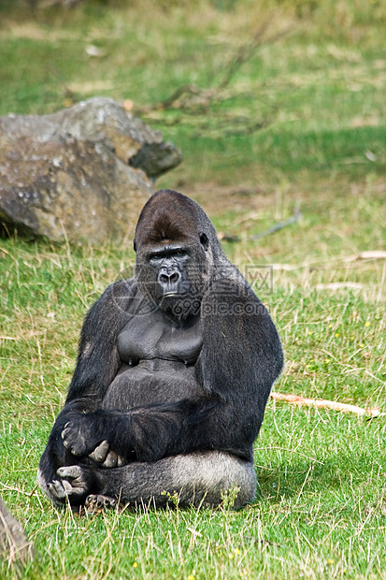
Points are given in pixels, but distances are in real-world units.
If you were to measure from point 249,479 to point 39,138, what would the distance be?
8673 mm

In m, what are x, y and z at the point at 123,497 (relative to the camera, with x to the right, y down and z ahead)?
(-0.31, 0.94, 7.62)

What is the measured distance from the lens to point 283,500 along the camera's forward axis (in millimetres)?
8102

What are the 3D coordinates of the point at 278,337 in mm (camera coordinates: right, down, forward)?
(418, 232, 8242)

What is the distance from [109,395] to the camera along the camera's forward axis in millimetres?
8117

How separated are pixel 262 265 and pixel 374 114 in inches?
519

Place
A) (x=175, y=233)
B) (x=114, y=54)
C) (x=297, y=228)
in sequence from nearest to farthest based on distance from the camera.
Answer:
(x=175, y=233) → (x=297, y=228) → (x=114, y=54)

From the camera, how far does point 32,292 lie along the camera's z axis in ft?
43.7

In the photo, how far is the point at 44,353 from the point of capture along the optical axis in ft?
39.8

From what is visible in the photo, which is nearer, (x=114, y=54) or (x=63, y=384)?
(x=63, y=384)

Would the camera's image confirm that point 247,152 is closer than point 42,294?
No

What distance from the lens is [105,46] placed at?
3816 centimetres

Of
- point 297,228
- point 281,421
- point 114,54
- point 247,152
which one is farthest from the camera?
point 114,54

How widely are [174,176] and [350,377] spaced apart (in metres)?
13.3

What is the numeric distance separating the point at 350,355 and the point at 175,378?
4.25 meters

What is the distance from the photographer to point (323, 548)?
6434 mm

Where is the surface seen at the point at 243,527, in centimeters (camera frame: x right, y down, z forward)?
(21, 99, 702)

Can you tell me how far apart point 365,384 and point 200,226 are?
401 cm

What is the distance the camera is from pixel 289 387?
11.6 m

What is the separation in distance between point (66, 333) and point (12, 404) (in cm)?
154

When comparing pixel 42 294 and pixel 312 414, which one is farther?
pixel 42 294

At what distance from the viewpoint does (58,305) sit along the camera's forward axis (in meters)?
13.1

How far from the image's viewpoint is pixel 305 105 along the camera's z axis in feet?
102
